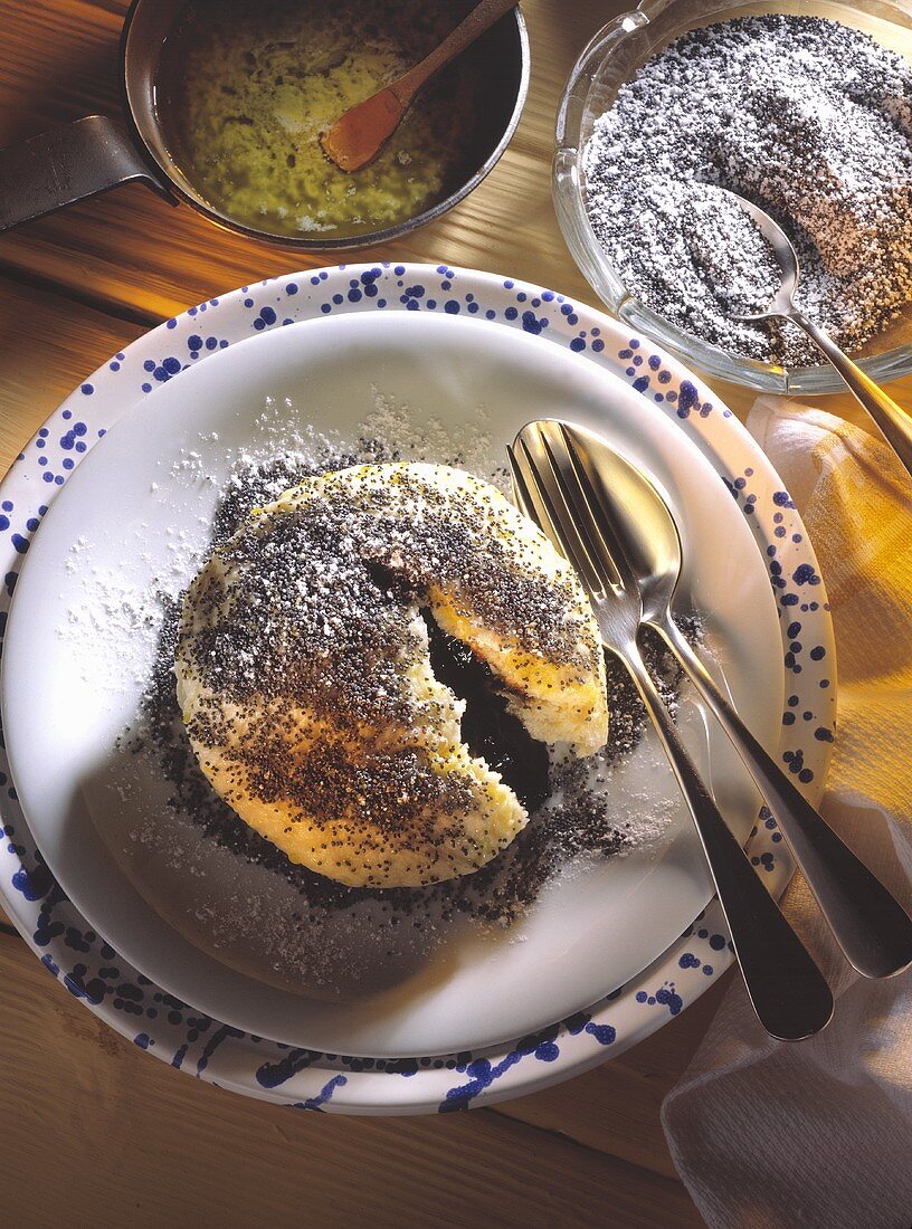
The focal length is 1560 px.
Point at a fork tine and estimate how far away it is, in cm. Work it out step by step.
Location: (600, 507)
Opposite edges: (563, 422), (633, 586)
Size in the image = sqrt((633 - 563)^2 + (586 - 422)^2) = 178 px
Real size ≈ 5.3 cm
Depth = focal length * real size / size in the image = 1560 * 5.3 / 178 = 46.4 cm
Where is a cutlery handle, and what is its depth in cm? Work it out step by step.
Location: (744, 895)
Opposite edges: (627, 648), (808, 1035)
Size in the image = sqrt((808 - 627)^2 + (1035 - 648)^2) = 427 px
Real size ≈ 11.8 cm
Depth = focal length * real size / size in the image = 1560 * 11.8 / 427 = 43.1 cm
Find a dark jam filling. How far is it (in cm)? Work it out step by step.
Location: (491, 717)
Opposite edges: (421, 612), (542, 801)
Size in the image = sqrt((542 - 421)^2 + (801 - 612)^2) = 224 px
Real size ≈ 6.6 cm
Depth = focal length * real size / size in the image = 1560 * 6.6 / 224 = 46.0 cm
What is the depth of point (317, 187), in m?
0.498
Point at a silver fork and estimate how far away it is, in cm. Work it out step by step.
Location: (620, 619)
Opposite edges: (528, 428), (808, 1032)
Size in the image = sqrt((808 - 528)^2 + (1032 - 428)^2) = 666 px
Real size ≈ 19.4 cm
Depth = focal length * real size / size in the image = 1560 * 19.4 / 666 = 45.4 cm
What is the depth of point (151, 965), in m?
0.454
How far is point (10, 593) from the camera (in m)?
0.470
